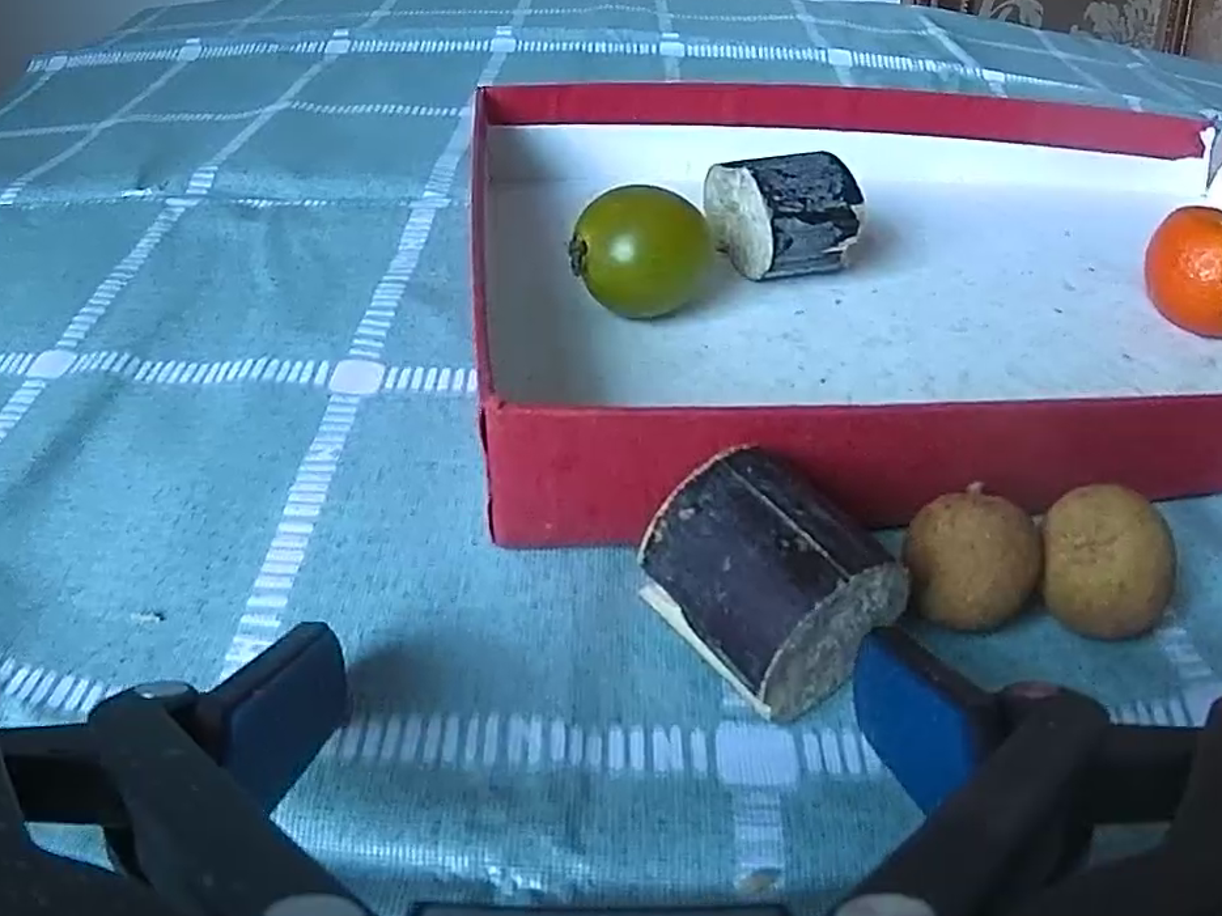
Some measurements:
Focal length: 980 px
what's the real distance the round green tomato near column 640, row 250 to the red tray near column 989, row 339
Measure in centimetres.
10.0cm
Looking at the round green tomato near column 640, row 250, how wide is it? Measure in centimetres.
3.4cm
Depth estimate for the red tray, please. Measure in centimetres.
25.1cm
